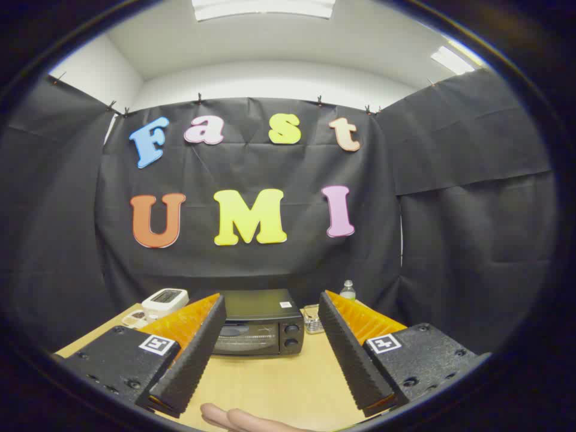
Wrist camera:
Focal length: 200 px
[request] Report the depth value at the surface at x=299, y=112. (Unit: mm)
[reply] 1194
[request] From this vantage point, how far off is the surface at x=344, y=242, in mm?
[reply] 1019
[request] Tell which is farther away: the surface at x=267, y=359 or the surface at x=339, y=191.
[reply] surface at x=339, y=191
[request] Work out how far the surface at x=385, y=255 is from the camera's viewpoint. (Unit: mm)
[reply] 1044
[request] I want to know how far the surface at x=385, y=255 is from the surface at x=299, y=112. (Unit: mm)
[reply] 1205
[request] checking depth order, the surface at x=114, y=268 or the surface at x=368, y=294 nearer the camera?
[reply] surface at x=114, y=268
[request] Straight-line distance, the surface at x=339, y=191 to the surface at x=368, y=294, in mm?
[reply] 707
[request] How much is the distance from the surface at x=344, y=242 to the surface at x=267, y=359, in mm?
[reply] 766
